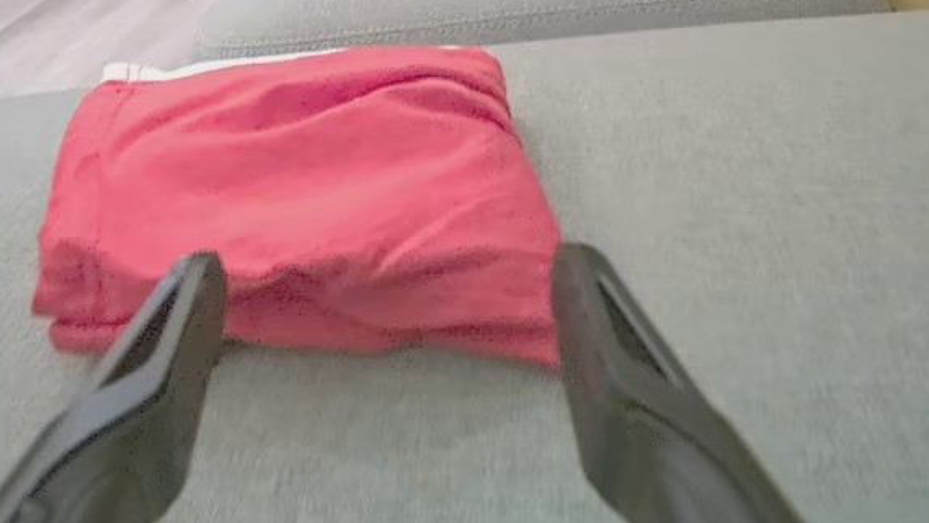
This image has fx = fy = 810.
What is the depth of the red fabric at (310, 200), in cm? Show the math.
Physical span ≈ 16.5 cm
Opposite edges: (51, 193), (549, 208)
Span in the image = √((549 - 51)² + (208 - 193)²) = 498 px
Depth = focal length · physical span / span in the image = 810 · 16.5 / 498 = 26.8 cm
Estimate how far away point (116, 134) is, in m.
0.289
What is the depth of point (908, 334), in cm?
21.3
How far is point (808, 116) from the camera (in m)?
0.312
